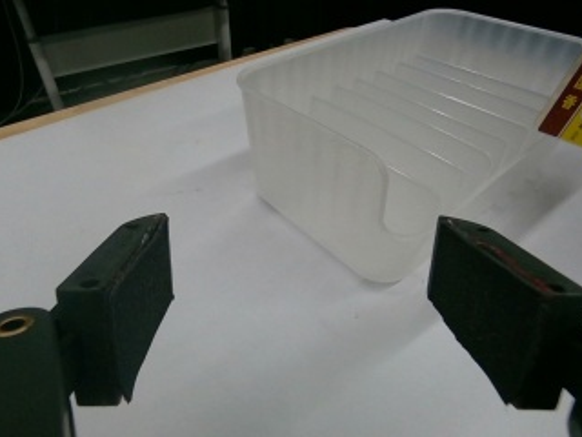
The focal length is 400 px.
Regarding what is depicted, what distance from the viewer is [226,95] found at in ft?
1.390

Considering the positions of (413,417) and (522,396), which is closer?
(522,396)

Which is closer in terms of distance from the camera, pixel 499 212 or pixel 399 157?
pixel 399 157

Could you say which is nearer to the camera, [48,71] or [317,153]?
[317,153]

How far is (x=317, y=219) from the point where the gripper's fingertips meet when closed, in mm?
132

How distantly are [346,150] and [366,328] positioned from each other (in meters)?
0.099

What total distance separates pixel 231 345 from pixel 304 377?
1.64 inches

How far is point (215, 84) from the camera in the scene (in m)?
0.443

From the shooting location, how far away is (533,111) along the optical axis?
0.302 metres

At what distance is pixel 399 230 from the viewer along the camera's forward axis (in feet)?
0.741

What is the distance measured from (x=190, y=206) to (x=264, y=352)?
0.421 feet

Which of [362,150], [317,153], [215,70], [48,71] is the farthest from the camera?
[48,71]

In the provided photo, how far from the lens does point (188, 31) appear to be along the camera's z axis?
163.9cm

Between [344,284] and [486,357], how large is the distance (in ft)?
0.533

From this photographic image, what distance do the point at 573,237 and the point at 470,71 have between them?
156mm

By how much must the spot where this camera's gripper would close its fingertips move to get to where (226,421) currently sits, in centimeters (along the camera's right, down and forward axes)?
(-3.2, 8.7, 6.7)

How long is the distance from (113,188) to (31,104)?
1.600m

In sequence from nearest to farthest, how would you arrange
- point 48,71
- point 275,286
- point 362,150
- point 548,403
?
point 548,403, point 362,150, point 275,286, point 48,71

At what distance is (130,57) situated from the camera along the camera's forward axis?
155.7 cm

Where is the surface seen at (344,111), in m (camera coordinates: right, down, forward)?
(0.036, -0.073, 0.275)

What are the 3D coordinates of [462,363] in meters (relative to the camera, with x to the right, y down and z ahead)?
(0.088, 0.075, 0.209)

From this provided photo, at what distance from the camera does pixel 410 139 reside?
0.274 metres

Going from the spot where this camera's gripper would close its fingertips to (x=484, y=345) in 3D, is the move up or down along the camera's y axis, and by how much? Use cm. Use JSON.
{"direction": "down", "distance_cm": 1.8}

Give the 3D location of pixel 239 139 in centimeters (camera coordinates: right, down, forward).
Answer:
(-4.8, -7.2, 35.9)

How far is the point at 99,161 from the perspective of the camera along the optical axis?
1.071 feet

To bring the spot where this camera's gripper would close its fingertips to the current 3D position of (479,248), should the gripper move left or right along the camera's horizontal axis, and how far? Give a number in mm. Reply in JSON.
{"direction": "right", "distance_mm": 37}

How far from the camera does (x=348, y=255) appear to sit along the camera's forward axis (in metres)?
0.241
